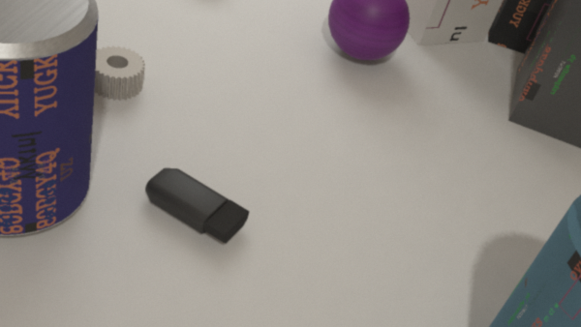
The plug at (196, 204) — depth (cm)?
Approximately 38.7 cm.

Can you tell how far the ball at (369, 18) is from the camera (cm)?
Approximately 50.0 cm.

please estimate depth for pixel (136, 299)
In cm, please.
Approximately 35.3 cm.

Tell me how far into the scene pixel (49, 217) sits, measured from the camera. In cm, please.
Approximately 36.3 cm.

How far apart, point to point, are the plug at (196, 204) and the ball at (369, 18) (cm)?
Approximately 19.0 cm.

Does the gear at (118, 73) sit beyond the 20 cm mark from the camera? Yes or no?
Yes.

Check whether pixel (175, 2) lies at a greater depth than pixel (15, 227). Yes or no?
Yes.

